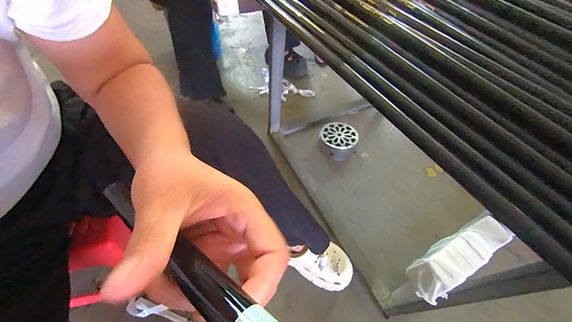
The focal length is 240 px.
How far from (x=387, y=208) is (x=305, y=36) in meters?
0.64

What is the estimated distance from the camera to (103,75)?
0.26 m

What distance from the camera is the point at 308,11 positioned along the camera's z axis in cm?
39.3

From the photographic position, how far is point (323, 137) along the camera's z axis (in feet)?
2.87

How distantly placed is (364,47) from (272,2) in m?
0.18

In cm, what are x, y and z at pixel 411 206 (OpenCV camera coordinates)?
(41.5, 15.1, 80.1)

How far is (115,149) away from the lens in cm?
37.3

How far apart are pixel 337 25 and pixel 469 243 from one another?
32.9 centimetres

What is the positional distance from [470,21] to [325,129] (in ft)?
1.75

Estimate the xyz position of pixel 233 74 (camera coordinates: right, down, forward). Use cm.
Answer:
(-25.4, -41.6, 116.6)

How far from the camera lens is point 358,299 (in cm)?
62.2

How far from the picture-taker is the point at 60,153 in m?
0.34

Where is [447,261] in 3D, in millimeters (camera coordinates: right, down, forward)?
(119, 74, 178)

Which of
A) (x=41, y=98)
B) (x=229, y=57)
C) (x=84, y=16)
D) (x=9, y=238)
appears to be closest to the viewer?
(x=84, y=16)

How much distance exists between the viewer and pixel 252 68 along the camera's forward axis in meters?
1.17

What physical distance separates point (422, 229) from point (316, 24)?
67.8 cm

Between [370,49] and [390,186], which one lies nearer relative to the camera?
[370,49]

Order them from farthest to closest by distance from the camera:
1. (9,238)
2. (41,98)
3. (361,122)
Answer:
(361,122) > (9,238) > (41,98)

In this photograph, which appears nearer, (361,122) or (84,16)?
(84,16)

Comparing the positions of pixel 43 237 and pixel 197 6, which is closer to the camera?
pixel 43 237

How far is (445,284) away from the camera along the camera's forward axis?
0.557ft

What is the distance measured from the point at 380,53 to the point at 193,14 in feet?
2.82

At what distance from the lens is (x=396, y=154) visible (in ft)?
2.96
